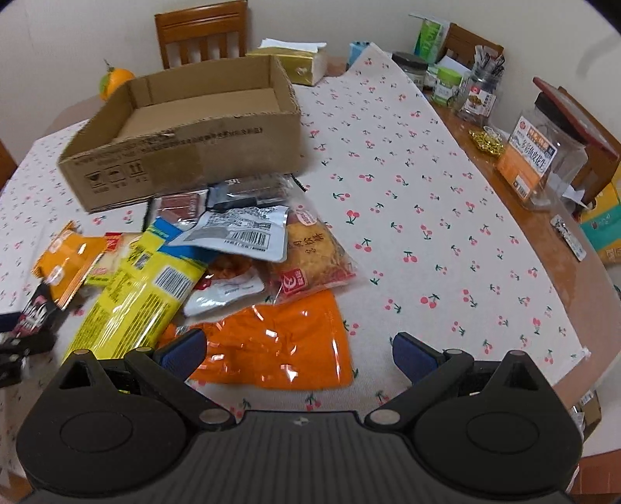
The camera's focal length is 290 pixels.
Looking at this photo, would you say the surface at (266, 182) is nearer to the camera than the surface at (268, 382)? Nope
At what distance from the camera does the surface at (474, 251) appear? 25.2 cm
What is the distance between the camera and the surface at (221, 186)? 26.3 cm
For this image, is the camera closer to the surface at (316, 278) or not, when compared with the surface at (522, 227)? Yep
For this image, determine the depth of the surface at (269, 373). 17.7 cm
